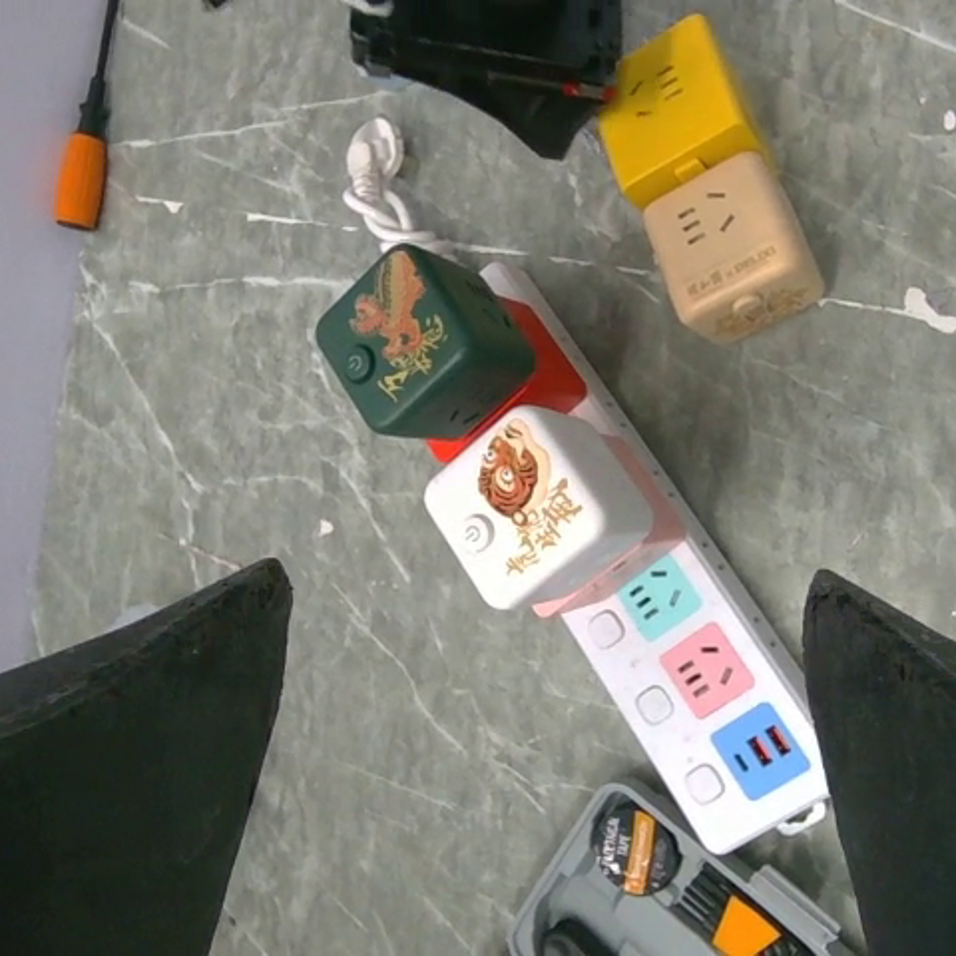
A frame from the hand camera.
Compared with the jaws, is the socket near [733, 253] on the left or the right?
Right
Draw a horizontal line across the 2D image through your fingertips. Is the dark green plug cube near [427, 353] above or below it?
Above
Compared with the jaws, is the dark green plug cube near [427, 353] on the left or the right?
Left
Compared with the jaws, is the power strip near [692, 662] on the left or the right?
Right
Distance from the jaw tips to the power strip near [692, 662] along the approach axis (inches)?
About 4.2 in
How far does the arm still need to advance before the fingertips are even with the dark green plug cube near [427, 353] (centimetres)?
About 15.5 cm
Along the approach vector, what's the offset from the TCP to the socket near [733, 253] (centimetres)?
About 21.7 cm
